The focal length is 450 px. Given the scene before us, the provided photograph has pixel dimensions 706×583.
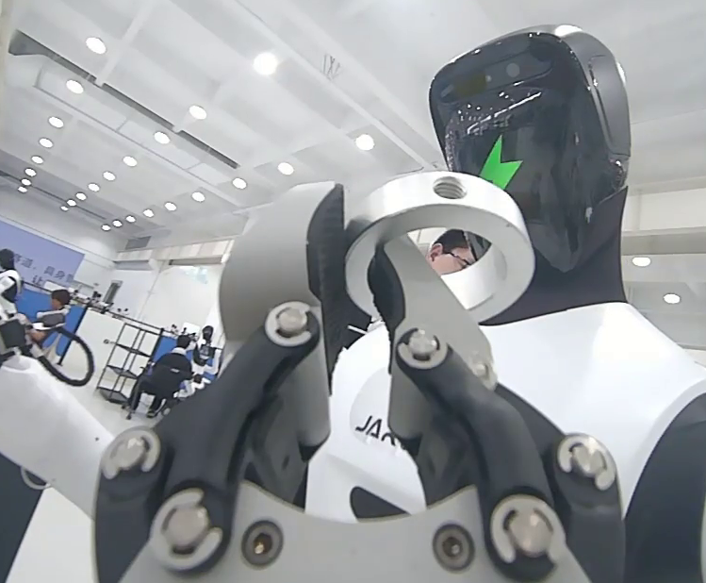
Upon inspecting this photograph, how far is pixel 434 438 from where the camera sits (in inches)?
3.46

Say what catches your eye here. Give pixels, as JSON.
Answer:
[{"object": "silver metal ring", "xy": [437, 249]}]

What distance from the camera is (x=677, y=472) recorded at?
0.247 metres

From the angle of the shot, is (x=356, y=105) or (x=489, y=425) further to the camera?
(x=356, y=105)

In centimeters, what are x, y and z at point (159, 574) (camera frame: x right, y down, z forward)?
(-2.4, 3.6, 6.0)

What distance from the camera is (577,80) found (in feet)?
1.092

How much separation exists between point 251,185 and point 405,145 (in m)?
2.997

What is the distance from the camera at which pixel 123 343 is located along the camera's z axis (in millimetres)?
6240

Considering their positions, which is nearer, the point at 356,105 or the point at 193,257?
the point at 356,105

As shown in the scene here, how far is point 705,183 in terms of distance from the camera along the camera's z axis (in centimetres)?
523.0

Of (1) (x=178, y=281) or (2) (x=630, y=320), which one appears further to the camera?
(1) (x=178, y=281)

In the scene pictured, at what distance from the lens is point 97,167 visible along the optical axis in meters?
7.290

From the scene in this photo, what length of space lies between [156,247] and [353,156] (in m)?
3.783

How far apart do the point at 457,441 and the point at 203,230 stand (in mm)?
8392

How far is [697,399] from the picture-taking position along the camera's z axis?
271 millimetres

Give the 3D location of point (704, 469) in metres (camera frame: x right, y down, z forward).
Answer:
(0.194, 0.099, 0.251)

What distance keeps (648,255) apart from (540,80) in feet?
22.313

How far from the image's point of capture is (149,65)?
18.796ft
